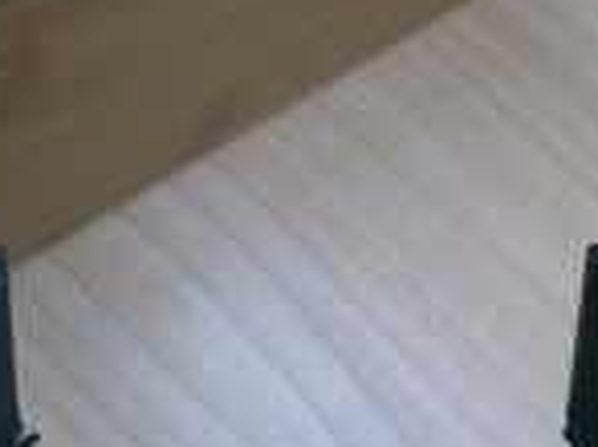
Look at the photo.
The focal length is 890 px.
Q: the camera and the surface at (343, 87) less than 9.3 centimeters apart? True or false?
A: false
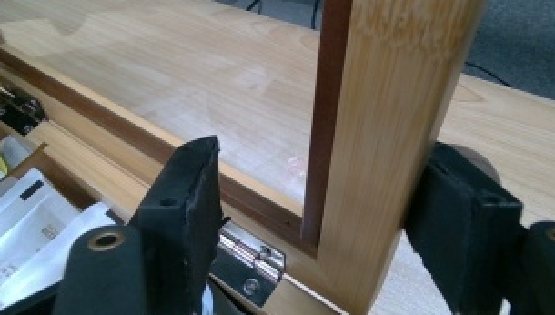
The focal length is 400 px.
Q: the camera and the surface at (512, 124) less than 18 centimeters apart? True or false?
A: false
